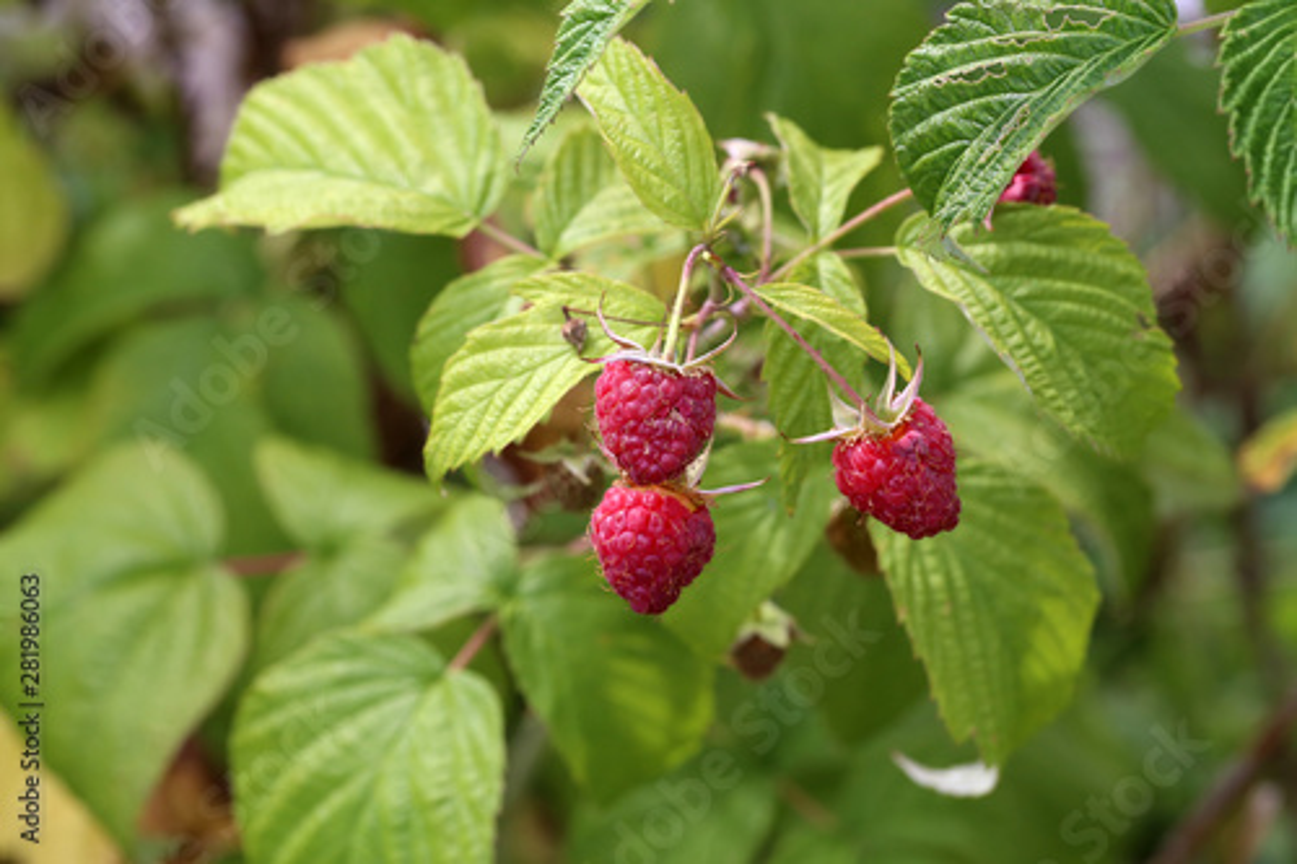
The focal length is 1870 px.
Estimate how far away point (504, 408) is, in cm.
28.0
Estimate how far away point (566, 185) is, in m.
0.33
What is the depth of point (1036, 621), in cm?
32.5
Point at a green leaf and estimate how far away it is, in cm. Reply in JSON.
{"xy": [361, 149], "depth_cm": 34.7}
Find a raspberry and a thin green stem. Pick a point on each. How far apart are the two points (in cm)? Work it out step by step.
Raspberry: pixel (904, 473), depth ≈ 26.7 cm
Thin green stem: pixel (787, 330), depth ≈ 28.2 cm
Gap in the image plane ≈ 2.6 cm
Depth gap = 28.2 − 26.7 = 1.5 cm
Straight-line distance = √(gap in the image plane² + depth gap²) = √(2.6² + 1.5²) = 3.0 cm
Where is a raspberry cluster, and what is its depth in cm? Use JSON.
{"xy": [652, 481], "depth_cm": 27.1}
